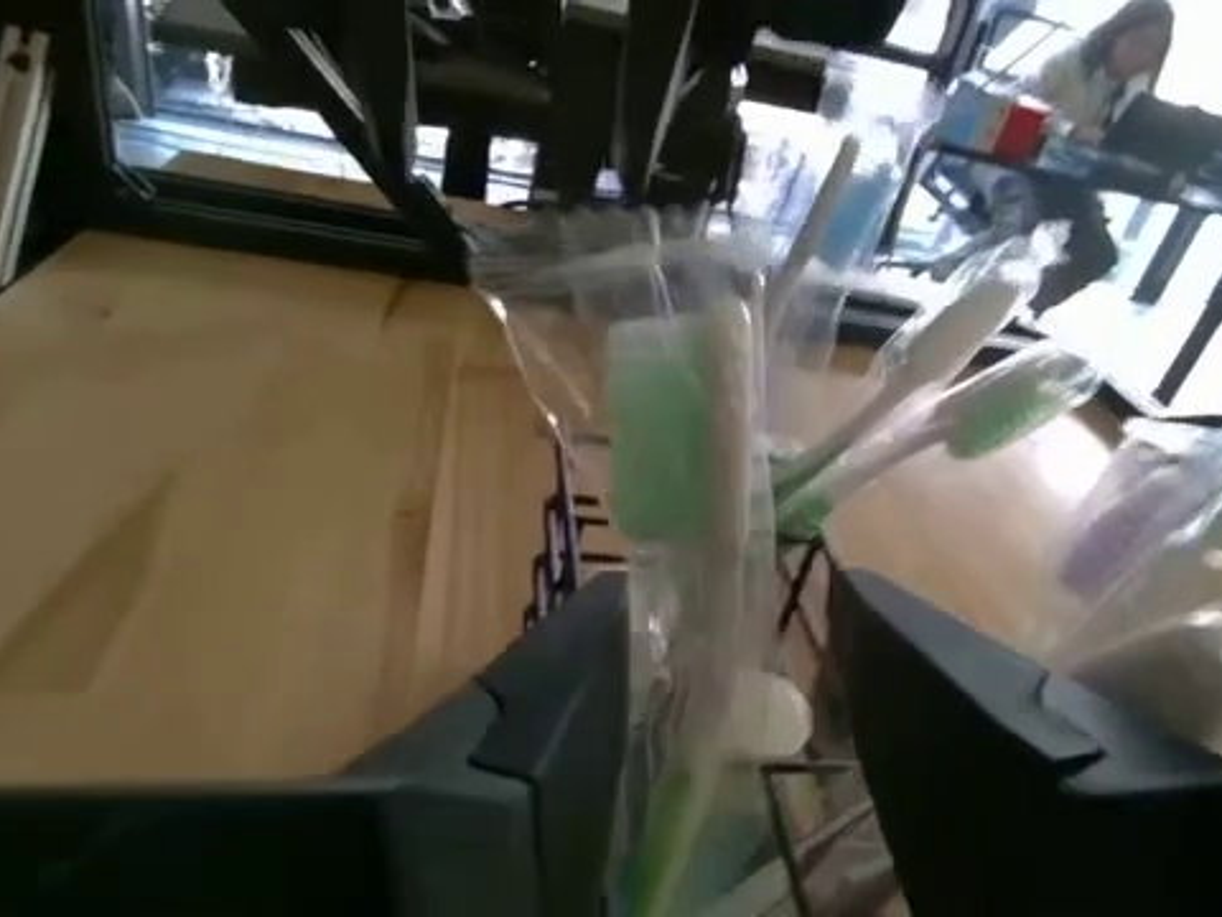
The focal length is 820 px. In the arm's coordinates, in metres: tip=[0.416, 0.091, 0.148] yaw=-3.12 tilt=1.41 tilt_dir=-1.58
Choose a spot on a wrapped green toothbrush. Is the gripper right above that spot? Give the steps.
Wrapped green toothbrush: pixel (675, 485)
Spot straight below the gripper: (746, 597)
Error right in the picture ~ -0.012 m
Error up in the picture ~ 0.003 m
Picture right, in the arm's axes = (cos(yaw), sin(yaw)) = (cos(-3.12), sin(-3.12)) = (-1.000, -0.022)
Picture up, in the arm's axes = (-sin(yaw), cos(yaw)) = (0.022, -1.000)
Move = error right * picture right + error up * picture up = -0.012 * (-1.000, -0.022) + 0.003 * (0.022, -1.000) = (0.012, -0.003) m
Target = tip + move = (0.416, 0.091) + (0.012, -0.003) = (0.428, 0.088) m
Distance to move = sqrt(0.012**2 + (-0.003)**2) = 0.012 m
Lined up (within 0.02 m)? 0.012 < 0.02, so yes
